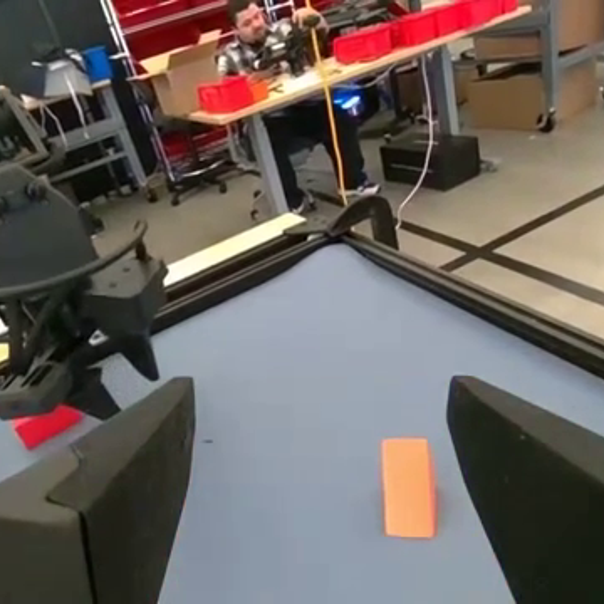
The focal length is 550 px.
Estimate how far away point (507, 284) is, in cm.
195.3
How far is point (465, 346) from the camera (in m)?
0.458
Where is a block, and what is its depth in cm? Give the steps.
Location: (410, 505)
Edge pixels: (407, 438), (411, 536)
Apparent span = sqrt((411 - 407)^2 + (536 - 438)^2) = 98 px
Physical span: about 5.8 cm
Distance = focal length * physical span / apparent span = 550 * 5.8 / 98 = 32.6 cm
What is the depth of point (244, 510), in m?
0.372
